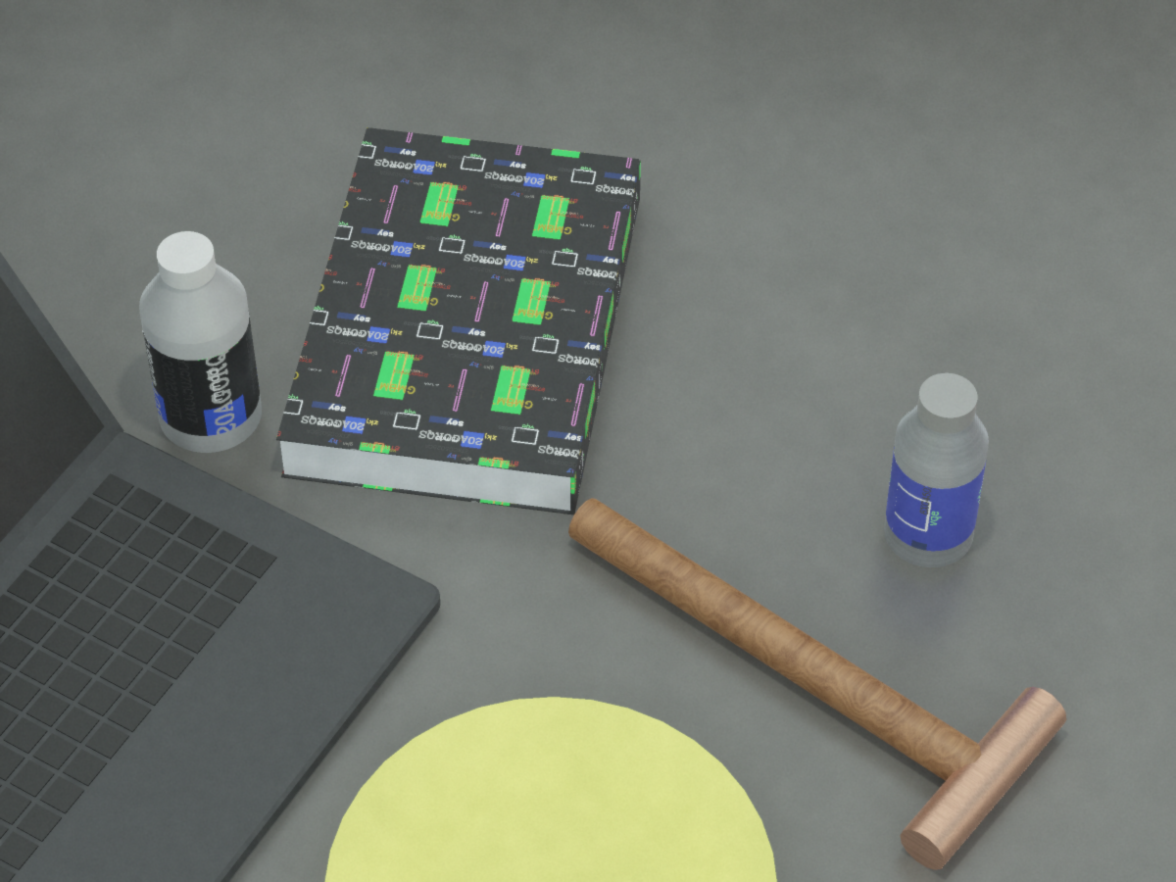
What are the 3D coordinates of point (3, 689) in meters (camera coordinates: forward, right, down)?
(1.561, -0.304, 0.129)

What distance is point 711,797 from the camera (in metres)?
1.513

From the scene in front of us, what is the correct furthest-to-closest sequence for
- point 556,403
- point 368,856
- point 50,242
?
point 50,242 > point 556,403 > point 368,856

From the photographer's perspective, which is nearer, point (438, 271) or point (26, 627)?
point (26, 627)

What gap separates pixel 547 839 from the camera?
4.966 feet

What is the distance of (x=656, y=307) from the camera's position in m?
1.742

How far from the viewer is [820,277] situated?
1.756 meters

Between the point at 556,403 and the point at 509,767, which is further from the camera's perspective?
the point at 556,403

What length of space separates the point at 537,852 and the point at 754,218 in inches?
17.91

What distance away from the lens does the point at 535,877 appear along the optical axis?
1500 mm

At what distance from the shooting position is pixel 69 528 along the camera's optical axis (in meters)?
1.626

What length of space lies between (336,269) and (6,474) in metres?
0.229

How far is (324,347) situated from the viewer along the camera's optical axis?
1678mm

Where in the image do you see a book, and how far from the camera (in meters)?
(464, 321), 1.690 meters

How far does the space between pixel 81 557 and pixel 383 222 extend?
0.896ft

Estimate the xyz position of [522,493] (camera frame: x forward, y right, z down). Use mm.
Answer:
(1643, -36, 29)

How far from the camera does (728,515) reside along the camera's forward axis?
164.7 centimetres

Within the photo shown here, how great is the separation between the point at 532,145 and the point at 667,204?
0.095 meters
